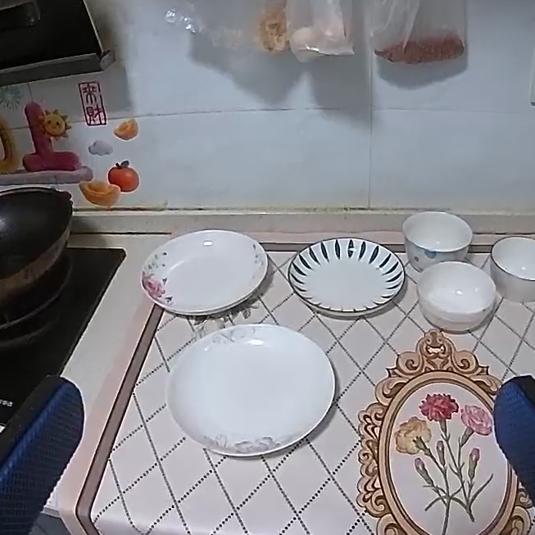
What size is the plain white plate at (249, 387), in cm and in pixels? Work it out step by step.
Physical size ≈ 21.8 cm
Endpoints: (166, 391), (337, 391)
Size in pixels = 337 - 166 = 171 px
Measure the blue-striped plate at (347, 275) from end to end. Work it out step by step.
Physical size ≈ 18.6 cm
Endpoints: (287, 278), (405, 278)
Size in pixels = 405 - 287 = 118 px
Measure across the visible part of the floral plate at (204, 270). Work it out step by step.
Physical size ≈ 20.9 cm
Endpoints: (141, 274), (268, 274)
Size in pixels = 268 - 141 = 127 px
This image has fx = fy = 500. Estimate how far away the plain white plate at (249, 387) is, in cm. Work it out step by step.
Depth = focal length × physical size / size in pixels = 500 × 21.8 / 171 = 63.7 cm
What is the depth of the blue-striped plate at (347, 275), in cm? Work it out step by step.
Depth = focal length × physical size / size in pixels = 500 × 18.6 / 118 = 78.8 cm
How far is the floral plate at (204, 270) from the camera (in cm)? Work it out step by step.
Depth = focal length × physical size / size in pixels = 500 × 20.9 / 127 = 82.3 cm
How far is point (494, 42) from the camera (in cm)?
67.9
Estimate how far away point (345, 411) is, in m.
0.588
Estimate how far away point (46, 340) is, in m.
0.701
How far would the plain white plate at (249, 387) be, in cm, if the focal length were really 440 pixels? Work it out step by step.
Depth = focal length × physical size / size in pixels = 440 × 21.8 / 171 = 56.1 cm
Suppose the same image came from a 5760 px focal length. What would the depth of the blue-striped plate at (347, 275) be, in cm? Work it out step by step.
Depth = focal length × physical size / size in pixels = 5760 × 18.6 / 118 = 907.9 cm
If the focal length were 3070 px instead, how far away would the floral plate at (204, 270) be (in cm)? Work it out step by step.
Depth = focal length × physical size / size in pixels = 3070 × 20.9 / 127 = 505.2 cm
